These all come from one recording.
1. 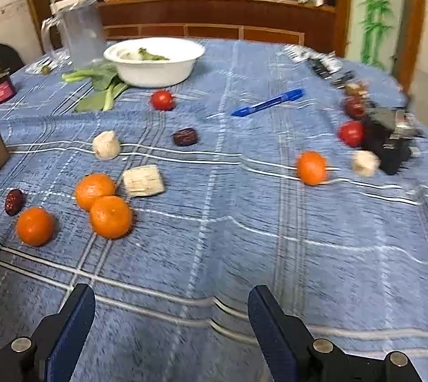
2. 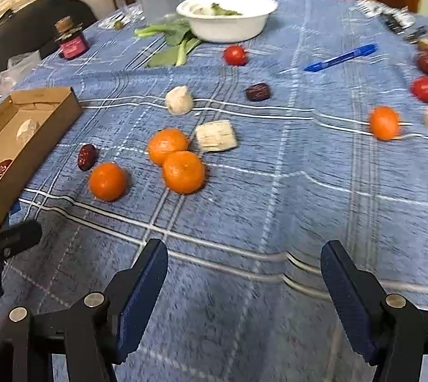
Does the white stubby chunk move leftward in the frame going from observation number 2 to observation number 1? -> yes
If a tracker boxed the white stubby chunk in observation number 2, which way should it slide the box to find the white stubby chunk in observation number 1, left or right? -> left
